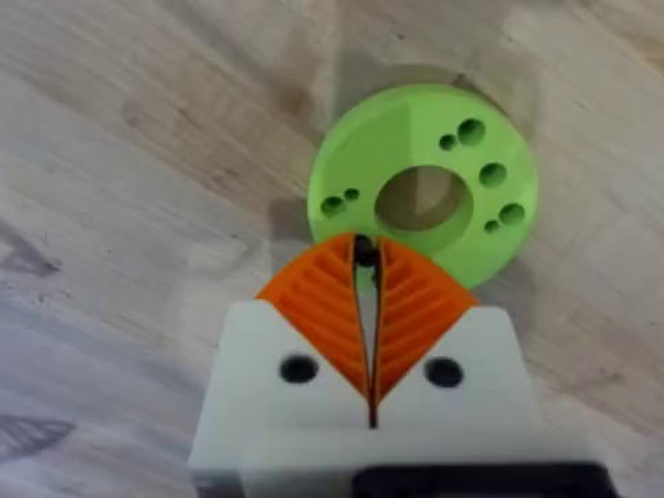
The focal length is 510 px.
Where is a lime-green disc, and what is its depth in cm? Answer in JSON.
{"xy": [421, 125], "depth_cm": 17.9}
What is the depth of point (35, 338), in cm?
24.6
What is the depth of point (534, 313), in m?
0.246
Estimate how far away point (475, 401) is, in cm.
12.3
